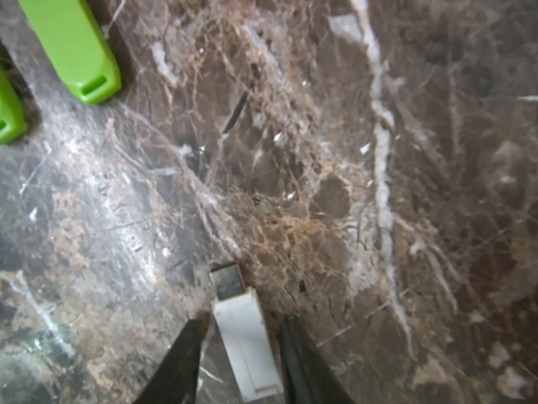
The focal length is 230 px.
Query: Does a 0.03 meters opening suffice to grasp the bare metal plug across its width?
Result: Yes
Query: Taking depth into account, what's the distance between the white usb drive located at (244, 346) and the bare metal plug located at (226, 281)? Use a full sentence.
Result: The direct distance between the white usb drive and the bare metal plug works out to 0.025 meters.
Query: Work out how far the white usb drive is from the camera's viewpoint. Use a full sentence.
Result: In camera coordinates, the white usb drive has a depth of 0.091 meters.
